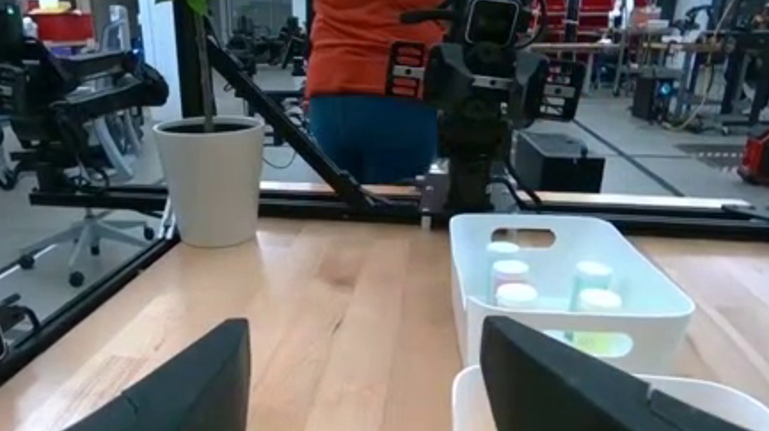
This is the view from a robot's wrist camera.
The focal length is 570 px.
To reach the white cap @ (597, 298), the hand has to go right.
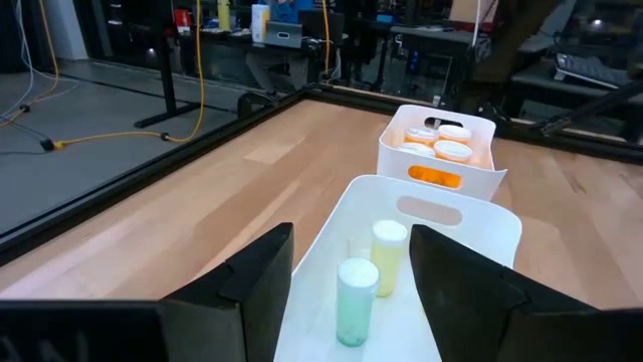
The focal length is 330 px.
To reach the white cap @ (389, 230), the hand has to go right.
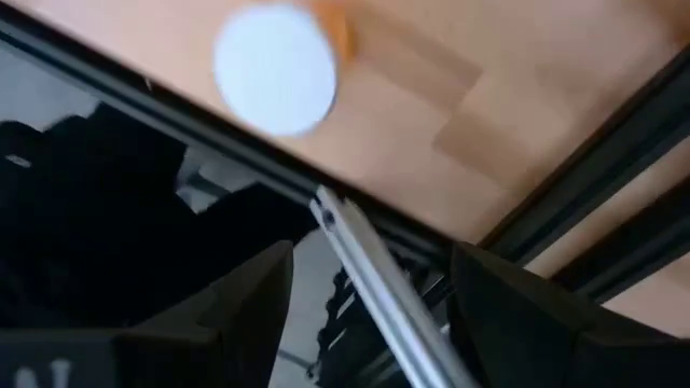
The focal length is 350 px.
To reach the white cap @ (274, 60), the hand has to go left.
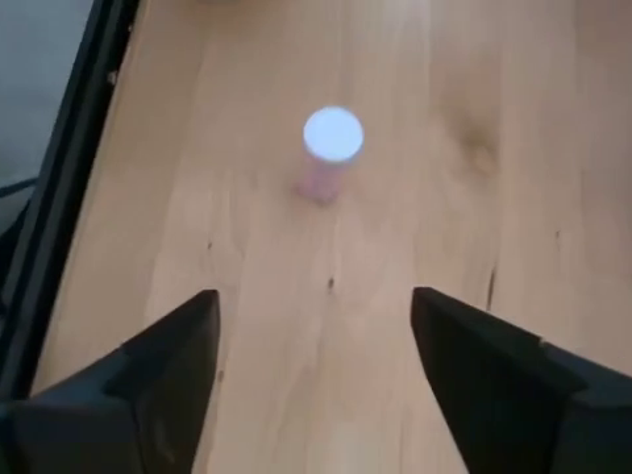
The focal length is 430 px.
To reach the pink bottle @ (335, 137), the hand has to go right.
